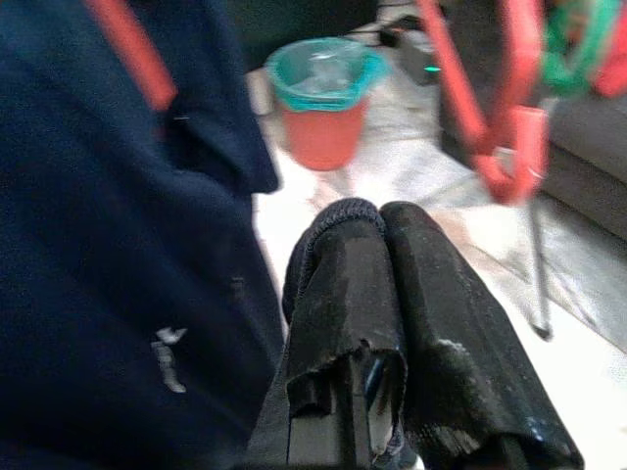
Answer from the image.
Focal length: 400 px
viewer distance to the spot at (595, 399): 0.710 metres
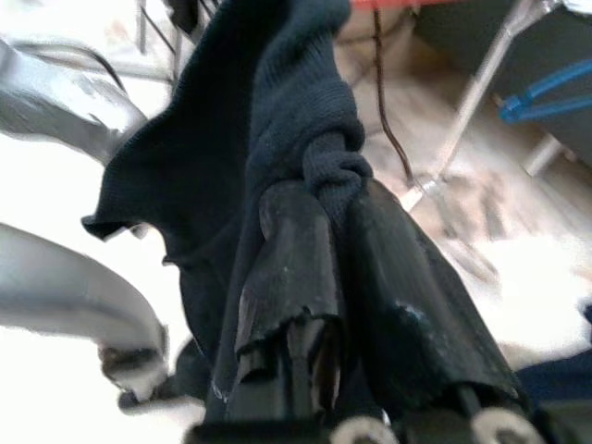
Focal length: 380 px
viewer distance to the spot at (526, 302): 1.042 metres
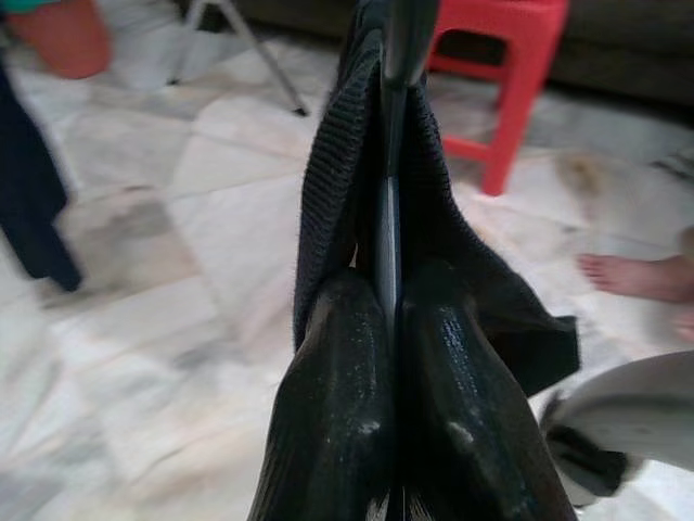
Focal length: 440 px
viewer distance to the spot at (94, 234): 0.966 metres
